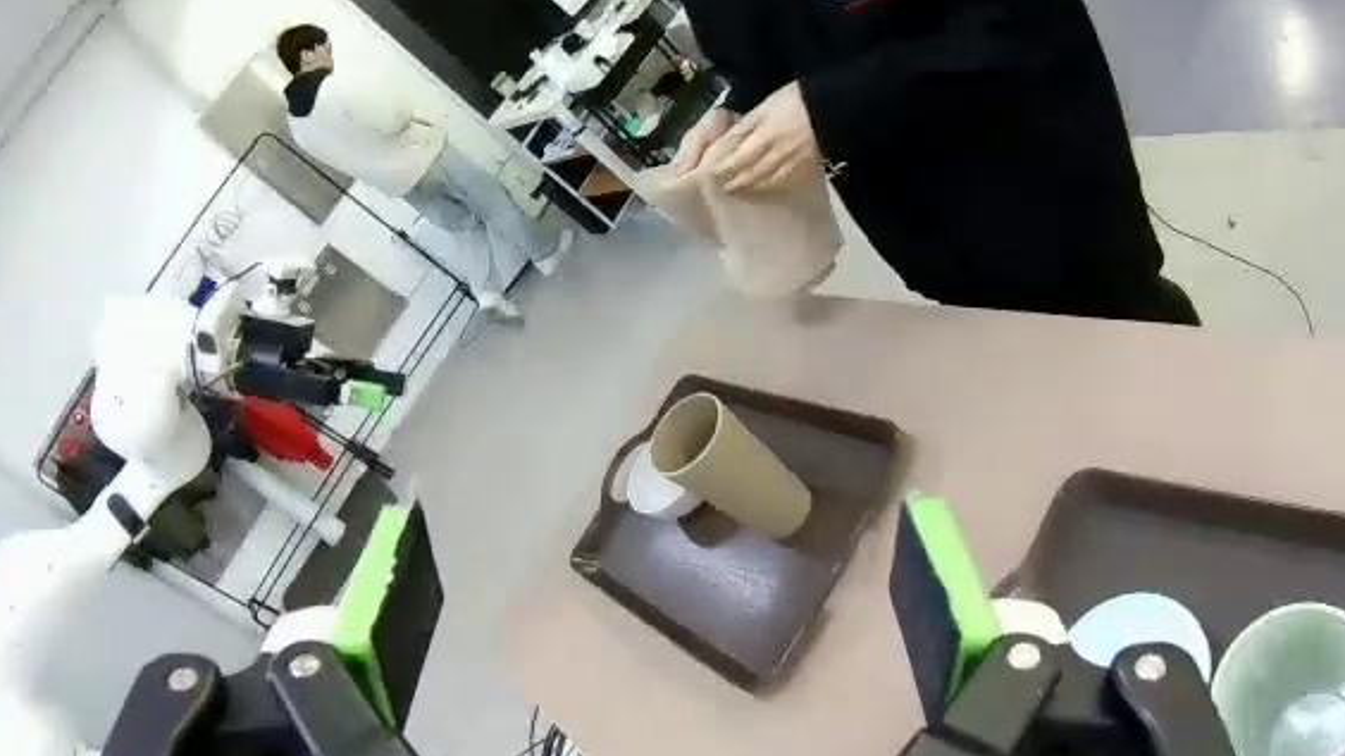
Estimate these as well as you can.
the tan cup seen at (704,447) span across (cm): 7
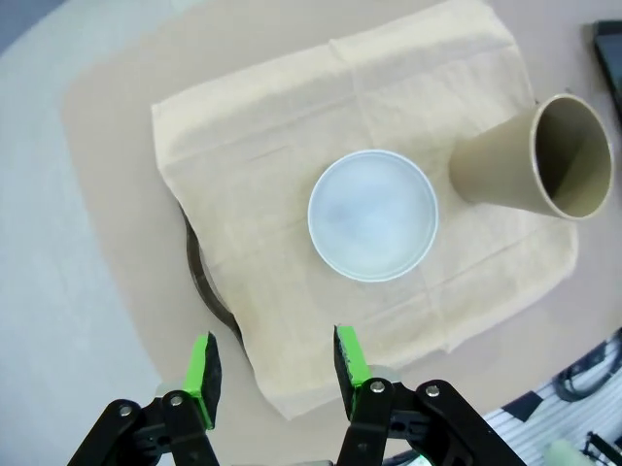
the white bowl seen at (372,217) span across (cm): 12
